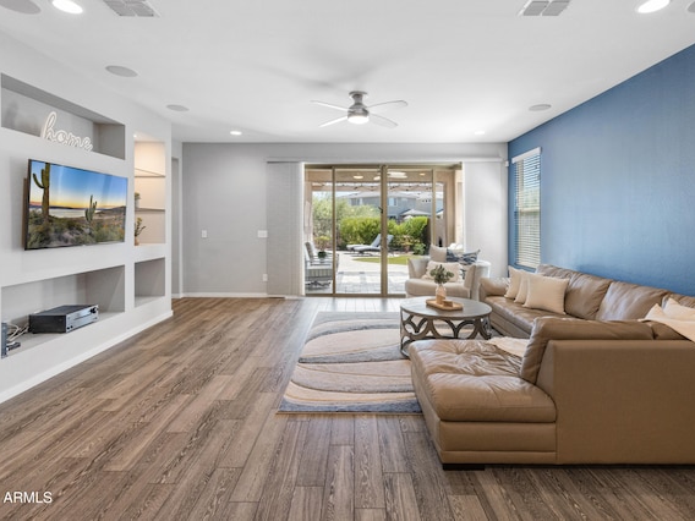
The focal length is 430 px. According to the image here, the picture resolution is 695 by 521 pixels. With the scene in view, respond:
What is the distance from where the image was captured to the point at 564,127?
539cm

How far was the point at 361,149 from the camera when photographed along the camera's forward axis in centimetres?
743

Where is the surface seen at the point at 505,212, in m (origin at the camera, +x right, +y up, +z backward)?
(2.76, 0.84, -7.45)

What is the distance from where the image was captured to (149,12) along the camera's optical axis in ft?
9.63

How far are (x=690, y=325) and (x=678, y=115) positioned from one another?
226 centimetres

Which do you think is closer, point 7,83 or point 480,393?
point 480,393

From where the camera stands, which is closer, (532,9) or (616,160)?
(532,9)

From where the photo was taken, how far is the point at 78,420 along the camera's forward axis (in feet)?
9.34

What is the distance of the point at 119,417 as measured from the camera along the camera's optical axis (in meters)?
2.88

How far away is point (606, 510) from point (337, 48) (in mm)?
3468

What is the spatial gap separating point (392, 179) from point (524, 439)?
19.8ft

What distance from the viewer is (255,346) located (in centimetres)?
456

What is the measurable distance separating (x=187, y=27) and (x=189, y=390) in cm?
270

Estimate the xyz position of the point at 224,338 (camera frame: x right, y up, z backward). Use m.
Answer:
(-1.39, -0.88, -4.91)

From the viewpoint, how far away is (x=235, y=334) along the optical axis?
5.07m

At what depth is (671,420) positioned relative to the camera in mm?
2119

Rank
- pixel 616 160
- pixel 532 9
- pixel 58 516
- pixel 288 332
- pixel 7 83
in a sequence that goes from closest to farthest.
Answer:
pixel 58 516 → pixel 532 9 → pixel 7 83 → pixel 616 160 → pixel 288 332

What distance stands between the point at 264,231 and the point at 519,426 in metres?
6.11

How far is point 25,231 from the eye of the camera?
337 centimetres

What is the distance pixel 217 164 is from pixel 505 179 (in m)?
5.04

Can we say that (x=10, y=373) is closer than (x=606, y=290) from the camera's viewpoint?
Yes

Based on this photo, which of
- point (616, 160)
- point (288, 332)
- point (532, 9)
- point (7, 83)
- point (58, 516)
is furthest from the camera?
point (288, 332)

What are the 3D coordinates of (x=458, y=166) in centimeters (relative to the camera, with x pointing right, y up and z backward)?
(198, 167, -766)
